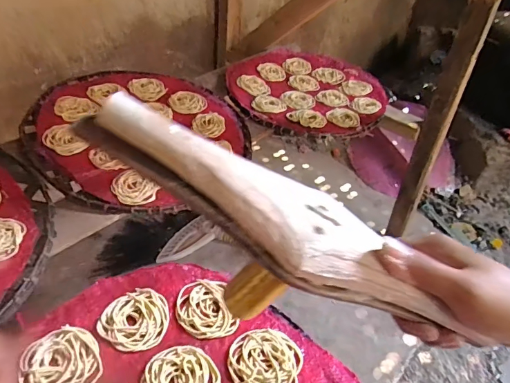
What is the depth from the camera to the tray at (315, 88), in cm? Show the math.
Edges: (224, 78), (387, 104)
Real size parallel to the image plane ≈ 37.3 cm
Size in pixels = √((387 − 224)² + (104 − 78)²) = 165 px
Focal length ≈ 430 px
Depth = focal length × real size ÷ size in pixels = 430 × 37.3 ÷ 165 = 97.2 cm
